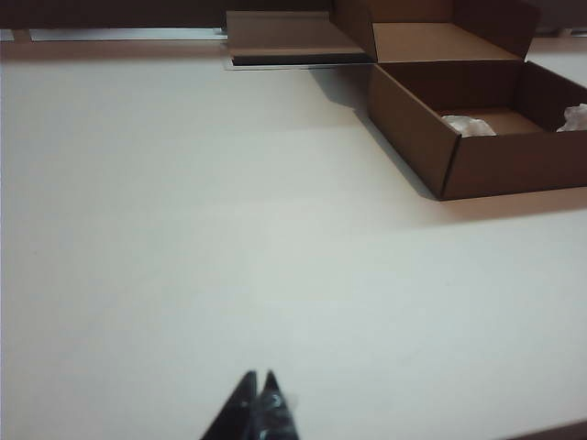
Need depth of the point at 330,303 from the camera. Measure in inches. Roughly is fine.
~11 inches

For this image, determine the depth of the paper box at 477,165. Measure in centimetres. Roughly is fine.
~35 centimetres

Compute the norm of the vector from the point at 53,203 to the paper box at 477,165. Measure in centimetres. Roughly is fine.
~35 centimetres

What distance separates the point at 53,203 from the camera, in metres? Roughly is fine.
~0.34 metres

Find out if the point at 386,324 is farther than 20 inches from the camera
no

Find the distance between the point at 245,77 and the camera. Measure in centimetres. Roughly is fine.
~58 centimetres

